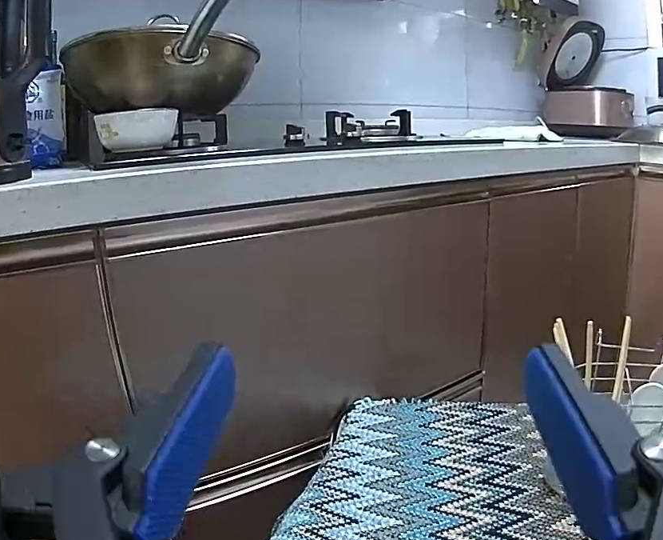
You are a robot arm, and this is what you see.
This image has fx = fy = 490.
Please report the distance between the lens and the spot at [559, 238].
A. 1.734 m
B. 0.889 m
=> B
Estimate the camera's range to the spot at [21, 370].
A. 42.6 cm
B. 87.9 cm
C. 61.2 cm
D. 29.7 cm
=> A
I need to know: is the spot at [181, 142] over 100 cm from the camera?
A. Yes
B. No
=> B
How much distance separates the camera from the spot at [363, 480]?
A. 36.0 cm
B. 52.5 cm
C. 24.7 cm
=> B
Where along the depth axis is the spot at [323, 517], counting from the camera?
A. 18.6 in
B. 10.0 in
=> A
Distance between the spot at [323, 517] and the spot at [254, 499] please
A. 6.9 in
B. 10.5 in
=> A
